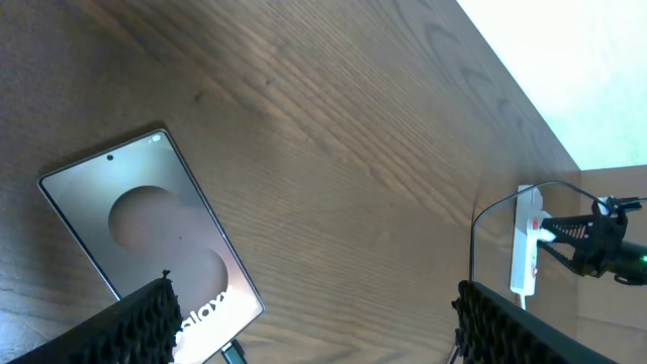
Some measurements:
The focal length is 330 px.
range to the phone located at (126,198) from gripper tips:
17.2 centimeters.
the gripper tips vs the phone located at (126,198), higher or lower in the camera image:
Lower.
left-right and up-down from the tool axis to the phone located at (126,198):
12.7 centimeters left, 2.9 centimeters down.
